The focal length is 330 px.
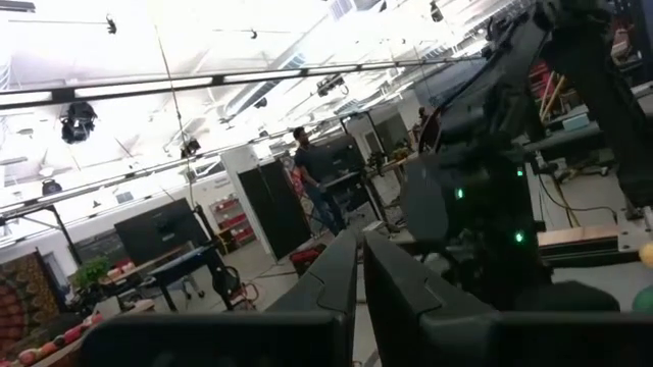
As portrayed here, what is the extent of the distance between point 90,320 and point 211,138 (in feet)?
10.582

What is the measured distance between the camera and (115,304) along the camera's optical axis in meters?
2.446

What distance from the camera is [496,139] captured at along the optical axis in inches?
11.31

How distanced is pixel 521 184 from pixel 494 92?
0.088 metres

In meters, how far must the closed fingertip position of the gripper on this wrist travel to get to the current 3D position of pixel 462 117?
0.254

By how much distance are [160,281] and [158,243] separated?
0.361 m

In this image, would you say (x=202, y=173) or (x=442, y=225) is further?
(x=202, y=173)

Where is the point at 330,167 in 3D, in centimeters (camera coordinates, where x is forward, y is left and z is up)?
(431.0, -0.8, 24.7)

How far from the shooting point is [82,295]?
8.425 feet

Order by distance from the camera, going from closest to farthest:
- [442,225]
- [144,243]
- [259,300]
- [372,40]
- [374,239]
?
[374,239] < [442,225] < [144,243] < [259,300] < [372,40]

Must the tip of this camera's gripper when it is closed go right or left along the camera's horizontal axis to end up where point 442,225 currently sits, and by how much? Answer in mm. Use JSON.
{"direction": "right", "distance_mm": 86}

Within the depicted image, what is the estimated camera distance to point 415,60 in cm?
510.6

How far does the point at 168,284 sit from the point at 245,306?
2.645 feet

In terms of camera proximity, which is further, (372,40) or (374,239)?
(372,40)

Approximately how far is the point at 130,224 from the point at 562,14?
344.2cm

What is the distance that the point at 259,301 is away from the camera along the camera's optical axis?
12.677 feet

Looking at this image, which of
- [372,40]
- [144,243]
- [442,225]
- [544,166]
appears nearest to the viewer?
[442,225]

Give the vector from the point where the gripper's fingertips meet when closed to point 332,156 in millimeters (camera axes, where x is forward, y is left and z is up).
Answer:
(4213, -25, 413)

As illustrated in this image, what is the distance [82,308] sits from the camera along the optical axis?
8.485ft

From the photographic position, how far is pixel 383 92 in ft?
17.007

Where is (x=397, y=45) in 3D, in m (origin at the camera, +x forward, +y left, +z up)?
(5.101, -1.053, 2.191)

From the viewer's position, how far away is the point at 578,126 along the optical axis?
0.973 meters

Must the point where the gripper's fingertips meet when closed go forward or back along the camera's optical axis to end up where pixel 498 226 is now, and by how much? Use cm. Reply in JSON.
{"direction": "forward", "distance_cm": 17.7}

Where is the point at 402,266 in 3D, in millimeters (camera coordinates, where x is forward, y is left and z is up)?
(77, -17, -19)

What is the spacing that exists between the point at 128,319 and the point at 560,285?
327 mm

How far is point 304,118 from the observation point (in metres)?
5.295

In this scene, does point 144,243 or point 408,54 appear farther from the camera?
point 408,54
